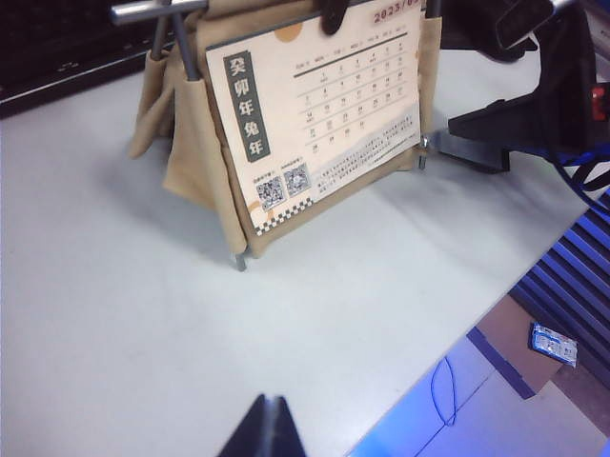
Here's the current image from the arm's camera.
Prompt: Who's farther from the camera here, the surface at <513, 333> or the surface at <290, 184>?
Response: surface at <513, 333>

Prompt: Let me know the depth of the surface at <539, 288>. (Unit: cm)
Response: 115.9

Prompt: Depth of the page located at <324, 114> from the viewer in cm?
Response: 27.4

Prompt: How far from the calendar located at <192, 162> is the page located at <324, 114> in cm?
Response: 8.8

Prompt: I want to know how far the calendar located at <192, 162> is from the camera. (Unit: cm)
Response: 25.0

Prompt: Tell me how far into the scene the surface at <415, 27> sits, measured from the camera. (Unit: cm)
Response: 29.3

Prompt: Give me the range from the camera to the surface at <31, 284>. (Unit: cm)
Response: 25.4

